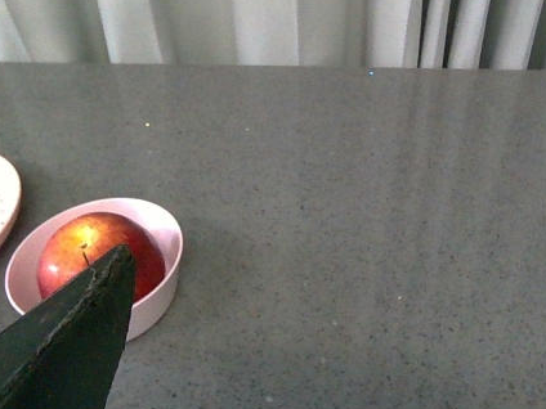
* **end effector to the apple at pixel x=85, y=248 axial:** 167 mm
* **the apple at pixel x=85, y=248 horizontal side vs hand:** left
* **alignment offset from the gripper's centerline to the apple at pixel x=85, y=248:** left: 145 mm, down: 147 mm
